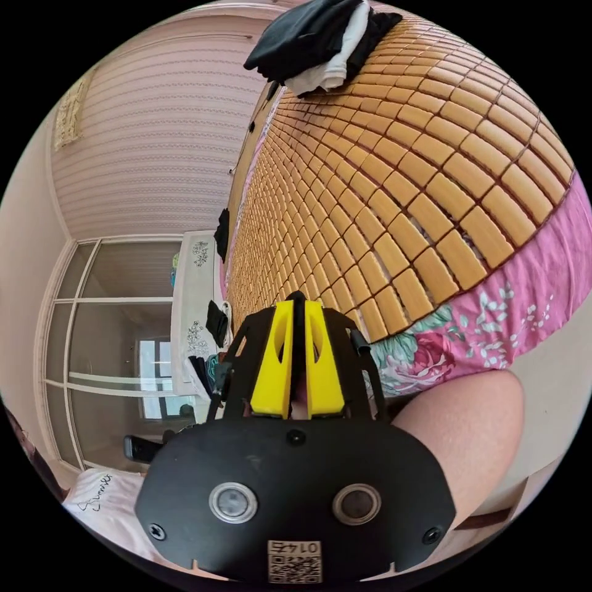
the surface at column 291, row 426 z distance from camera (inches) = 2
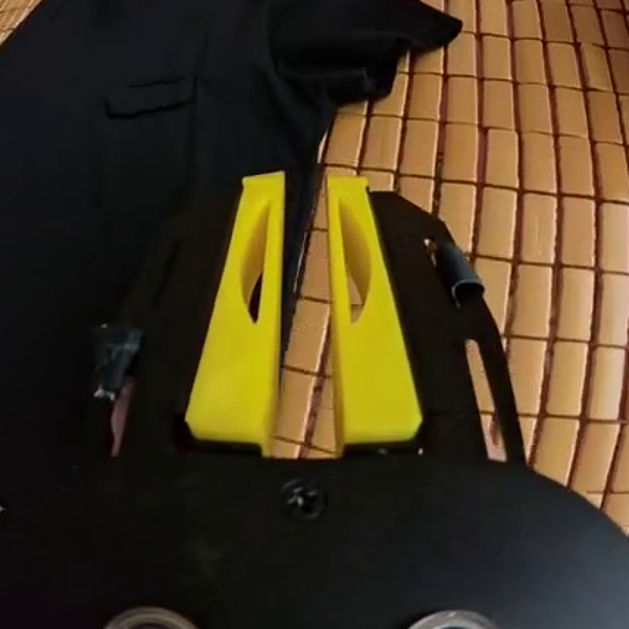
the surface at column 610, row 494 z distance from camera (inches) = 7
